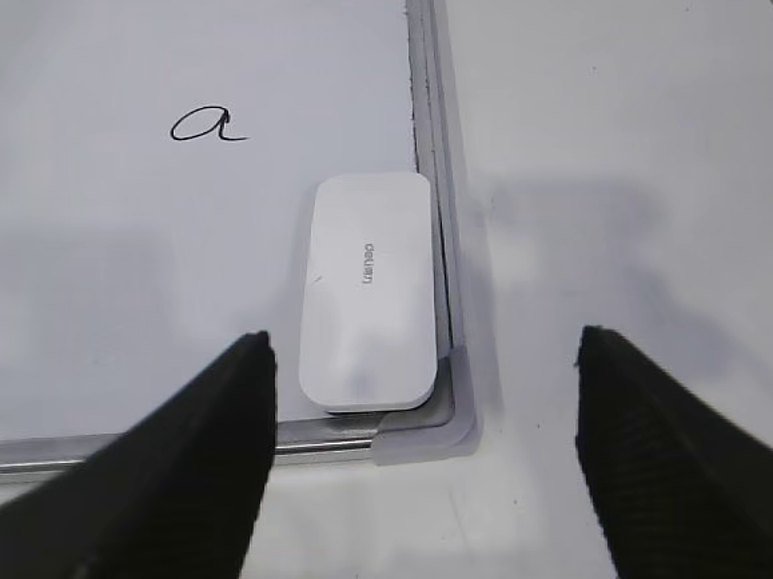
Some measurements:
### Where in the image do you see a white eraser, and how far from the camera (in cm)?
(370, 288), 31.5 centimeters

